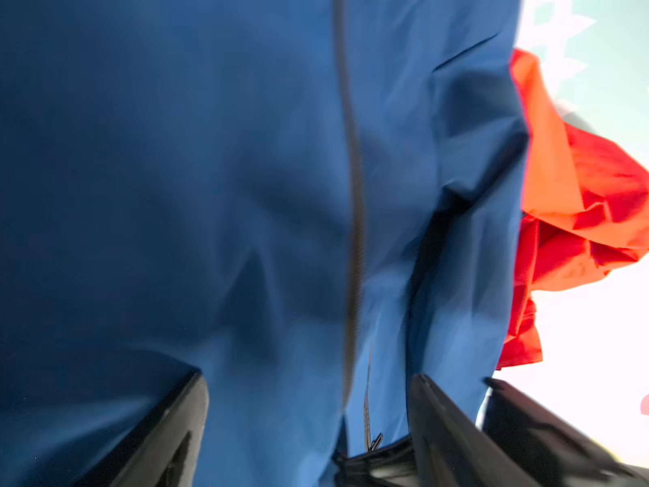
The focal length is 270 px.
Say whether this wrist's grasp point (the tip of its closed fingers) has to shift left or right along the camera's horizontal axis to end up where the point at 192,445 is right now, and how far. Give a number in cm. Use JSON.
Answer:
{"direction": "left", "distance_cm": 3.4}

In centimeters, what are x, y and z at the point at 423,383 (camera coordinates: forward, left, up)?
(8.9, -3.1, -4.1)

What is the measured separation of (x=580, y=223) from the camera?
0.416 metres

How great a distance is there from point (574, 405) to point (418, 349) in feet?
1.637

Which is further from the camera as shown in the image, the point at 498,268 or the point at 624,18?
the point at 624,18

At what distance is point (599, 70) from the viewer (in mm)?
470

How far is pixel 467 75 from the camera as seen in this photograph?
0.202 metres

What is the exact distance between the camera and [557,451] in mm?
129

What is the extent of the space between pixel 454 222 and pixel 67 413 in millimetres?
303

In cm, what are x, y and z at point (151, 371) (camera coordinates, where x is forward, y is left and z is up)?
(8.5, 5.6, -3.8)

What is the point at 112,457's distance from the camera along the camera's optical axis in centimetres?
5.8

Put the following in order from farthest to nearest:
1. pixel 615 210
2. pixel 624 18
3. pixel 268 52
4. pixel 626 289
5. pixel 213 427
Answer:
1. pixel 626 289
2. pixel 624 18
3. pixel 615 210
4. pixel 213 427
5. pixel 268 52

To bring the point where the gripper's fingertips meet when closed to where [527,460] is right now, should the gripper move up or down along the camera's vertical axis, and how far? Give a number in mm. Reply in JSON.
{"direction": "down", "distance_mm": 46}

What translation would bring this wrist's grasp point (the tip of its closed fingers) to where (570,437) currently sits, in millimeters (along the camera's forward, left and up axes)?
(38, -118, -34)

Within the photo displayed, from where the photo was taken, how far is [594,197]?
0.416 meters

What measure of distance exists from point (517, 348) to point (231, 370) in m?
0.437

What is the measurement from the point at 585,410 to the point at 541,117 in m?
0.568

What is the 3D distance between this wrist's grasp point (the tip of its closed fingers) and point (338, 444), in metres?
0.069

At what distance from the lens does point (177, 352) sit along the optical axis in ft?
0.292

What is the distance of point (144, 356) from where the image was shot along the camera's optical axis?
83mm

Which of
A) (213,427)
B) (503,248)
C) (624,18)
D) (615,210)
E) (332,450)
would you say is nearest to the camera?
(213,427)

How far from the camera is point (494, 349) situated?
0.372m

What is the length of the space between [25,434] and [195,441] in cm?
4.2

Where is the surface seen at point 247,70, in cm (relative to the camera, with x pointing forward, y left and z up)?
(7.7, 2.3, 4.7)

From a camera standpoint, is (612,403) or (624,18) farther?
(612,403)

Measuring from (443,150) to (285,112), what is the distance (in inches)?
6.70

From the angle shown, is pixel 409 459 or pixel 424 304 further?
pixel 424 304
